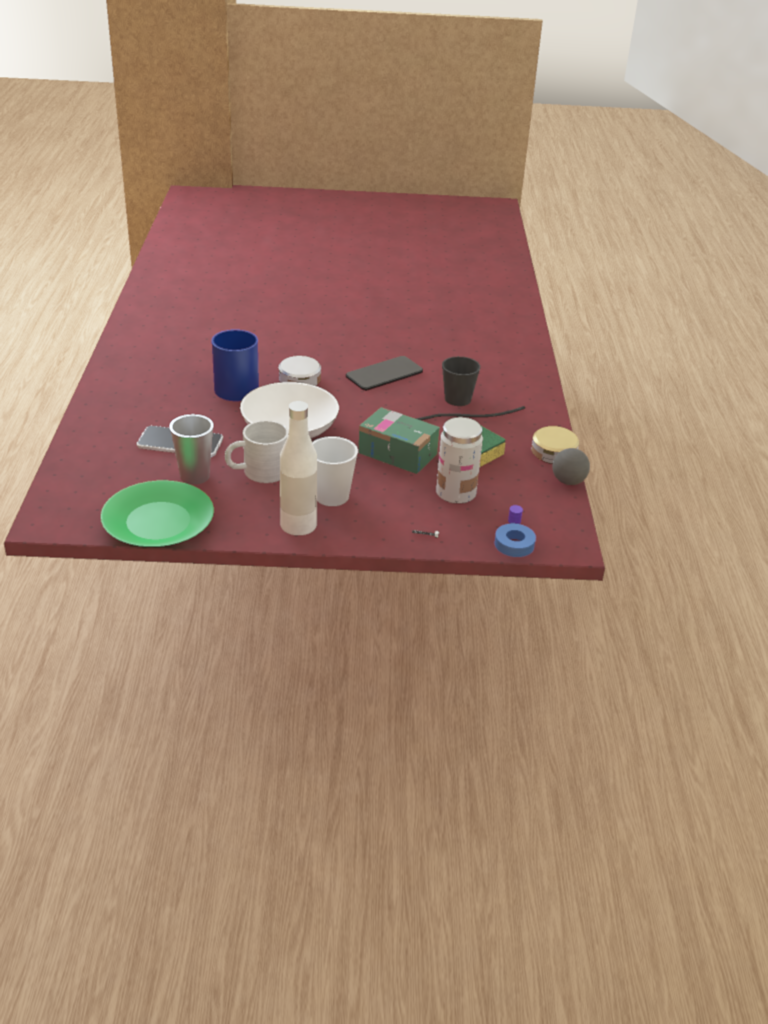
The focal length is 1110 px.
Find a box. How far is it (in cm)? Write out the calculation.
Pixel: (398, 440)
Edges: (390, 463), (406, 416)
Size in pixels = sqrt((406 - 390)**2 + (463 - 416)**2) = 50 px
Actual size ~ 9.4 cm
Distance from the camera = focal length * actual size / size in pixels = 1110 * 9.4 / 50 = 208.7 cm
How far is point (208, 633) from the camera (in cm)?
252.6
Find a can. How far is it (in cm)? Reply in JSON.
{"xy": [552, 442], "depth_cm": 204.6}
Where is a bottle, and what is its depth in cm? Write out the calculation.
Pixel: (298, 475)
Edges: (280, 468), (316, 468)
Size in pixels = 316 - 280 = 36 px
Actual size ~ 5.7 cm
Distance from the camera = focal length * actual size / size in pixels = 1110 * 5.7 / 36 = 175.8 cm
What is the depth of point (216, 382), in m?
2.176
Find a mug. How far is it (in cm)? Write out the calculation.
Pixel: (235, 364)
Edges: (235, 330), (235, 400)
Size in pixels = 400 - 330 = 70 px
Actual size ~ 14.1 cm
Distance from the camera = focal length * actual size / size in pixels = 1110 * 14.1 / 70 = 223.6 cm
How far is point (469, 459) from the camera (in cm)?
187.7
